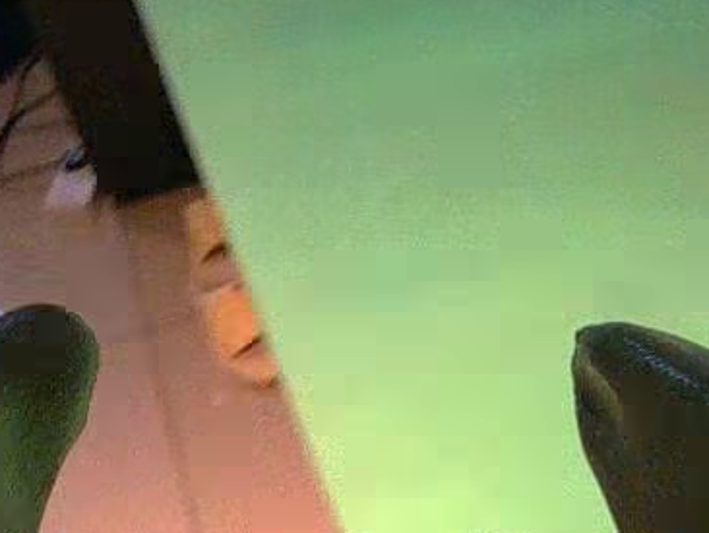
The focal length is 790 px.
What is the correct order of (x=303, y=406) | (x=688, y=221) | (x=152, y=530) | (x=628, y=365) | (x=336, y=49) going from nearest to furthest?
(x=628, y=365) → (x=303, y=406) → (x=688, y=221) → (x=336, y=49) → (x=152, y=530)

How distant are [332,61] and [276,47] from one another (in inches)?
1.55

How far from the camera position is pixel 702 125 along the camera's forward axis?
1.331ft

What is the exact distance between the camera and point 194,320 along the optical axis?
1.026 m

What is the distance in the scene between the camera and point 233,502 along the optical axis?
33.90 inches

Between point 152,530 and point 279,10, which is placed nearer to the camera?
point 279,10

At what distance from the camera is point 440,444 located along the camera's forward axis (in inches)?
11.11

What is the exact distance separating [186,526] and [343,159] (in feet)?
1.950

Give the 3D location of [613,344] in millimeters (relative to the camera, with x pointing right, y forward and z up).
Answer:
(30, 95, -9)

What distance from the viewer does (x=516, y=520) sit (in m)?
0.263

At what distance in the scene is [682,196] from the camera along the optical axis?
369 millimetres

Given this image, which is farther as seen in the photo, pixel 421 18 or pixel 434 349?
pixel 421 18

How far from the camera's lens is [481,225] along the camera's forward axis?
0.359 meters

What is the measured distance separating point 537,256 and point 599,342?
25.3 centimetres

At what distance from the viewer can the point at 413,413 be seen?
0.291m

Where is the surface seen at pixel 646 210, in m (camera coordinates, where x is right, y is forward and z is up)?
(0.127, 0.363, 0.024)

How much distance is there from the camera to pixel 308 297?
13.00 inches

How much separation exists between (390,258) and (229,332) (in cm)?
64.1

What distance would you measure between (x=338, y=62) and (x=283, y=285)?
181 millimetres

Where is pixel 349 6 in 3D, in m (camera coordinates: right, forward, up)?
(-0.004, 0.511, 0.167)

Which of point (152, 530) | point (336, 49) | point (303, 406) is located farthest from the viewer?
point (152, 530)

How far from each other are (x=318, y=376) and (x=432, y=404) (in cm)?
4.4

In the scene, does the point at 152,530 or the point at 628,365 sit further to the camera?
the point at 152,530
